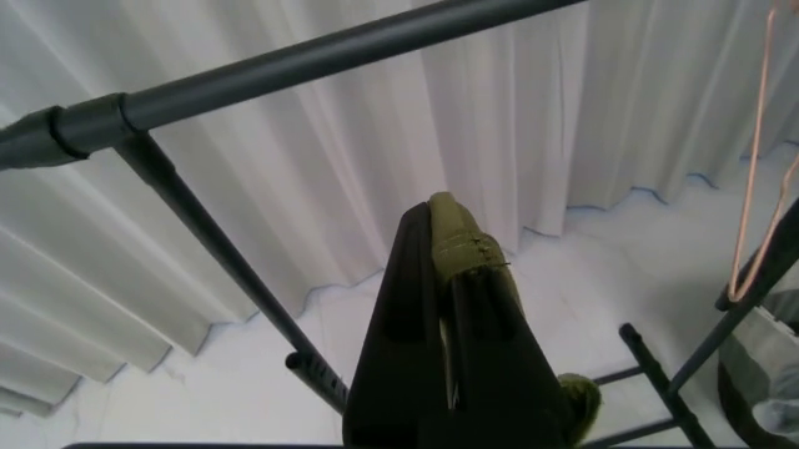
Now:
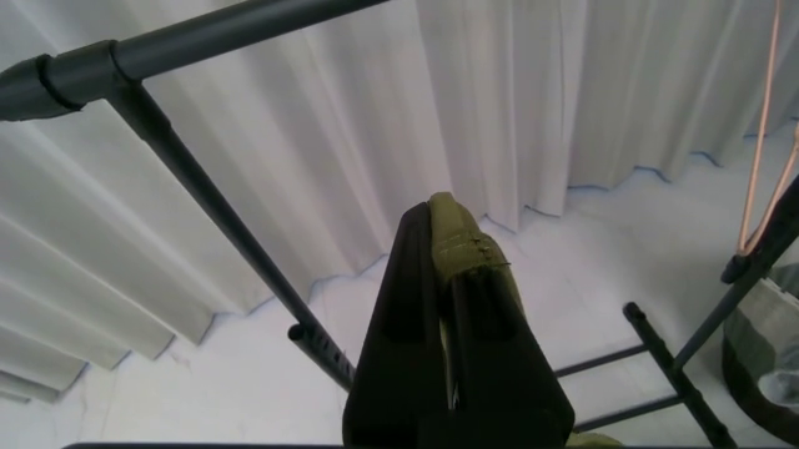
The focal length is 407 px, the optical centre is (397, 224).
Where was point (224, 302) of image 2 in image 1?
[222, 311]
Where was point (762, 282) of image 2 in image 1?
[756, 310]
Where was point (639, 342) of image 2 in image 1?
[635, 364]
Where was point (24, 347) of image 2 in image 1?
[18, 359]
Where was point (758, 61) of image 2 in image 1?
[752, 88]
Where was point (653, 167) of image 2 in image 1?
[650, 188]
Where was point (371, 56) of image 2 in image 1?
[372, 79]
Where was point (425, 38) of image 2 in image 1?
[425, 62]
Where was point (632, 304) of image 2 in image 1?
[628, 326]
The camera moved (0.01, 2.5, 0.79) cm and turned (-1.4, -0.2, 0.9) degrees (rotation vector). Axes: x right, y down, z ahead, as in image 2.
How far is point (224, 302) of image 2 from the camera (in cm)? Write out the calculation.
In image 1: (222, 311)
Lens distortion: small
Corrected for the turn = (222, 311) rotated by (1.4, 0.2, -0.9) degrees = (226, 303)
Disparity in x = 226 − 224 = 2 px, too small to triangulate
Depth ≈ 142.7 cm
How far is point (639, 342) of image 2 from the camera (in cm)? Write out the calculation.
In image 1: (635, 364)
Lens distortion: small
Corrected for the turn = (635, 364) rotated by (1.4, 0.2, -0.9) degrees = (637, 350)
Disparity in y = 350 − 342 = 8 px, too small to triangulate
Depth ≈ 113.5 cm
